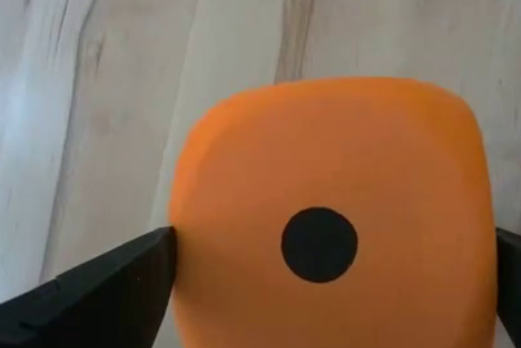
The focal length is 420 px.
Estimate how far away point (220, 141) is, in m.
0.107
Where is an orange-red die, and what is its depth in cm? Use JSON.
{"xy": [326, 230], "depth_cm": 10.2}
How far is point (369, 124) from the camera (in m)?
0.101
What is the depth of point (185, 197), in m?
0.108
